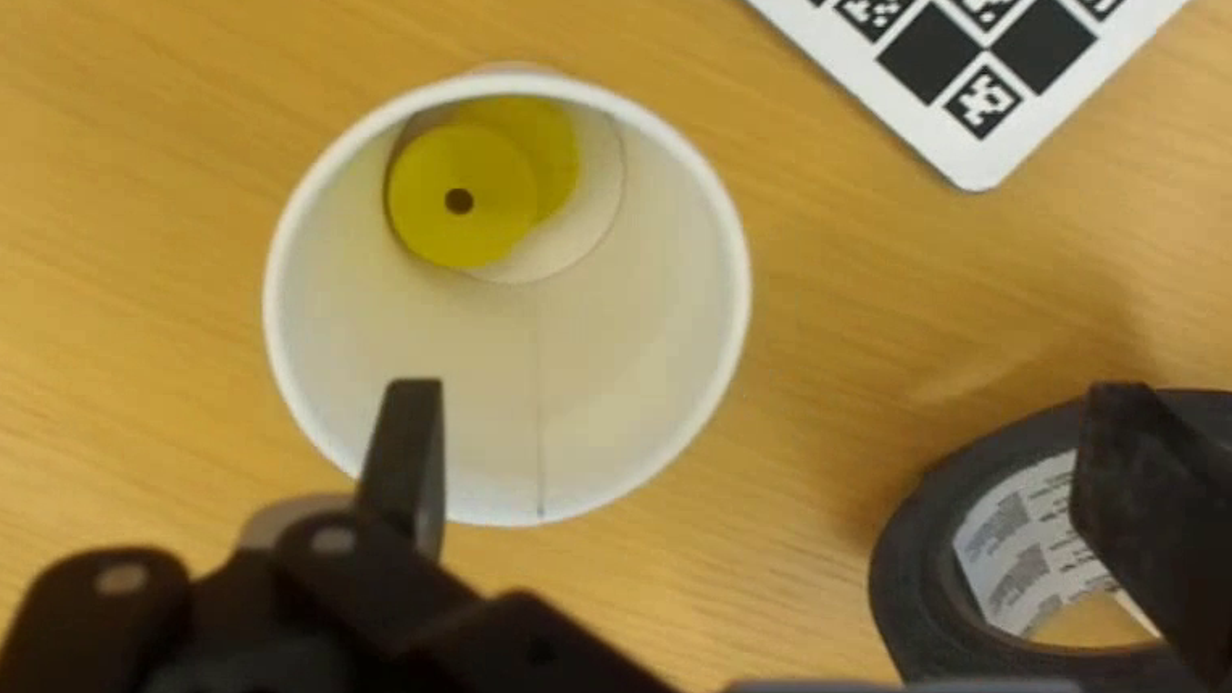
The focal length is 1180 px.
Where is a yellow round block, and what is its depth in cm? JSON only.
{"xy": [462, 178], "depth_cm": 31.1}
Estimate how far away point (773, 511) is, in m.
0.358
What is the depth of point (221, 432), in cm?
34.4
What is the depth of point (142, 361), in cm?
33.6
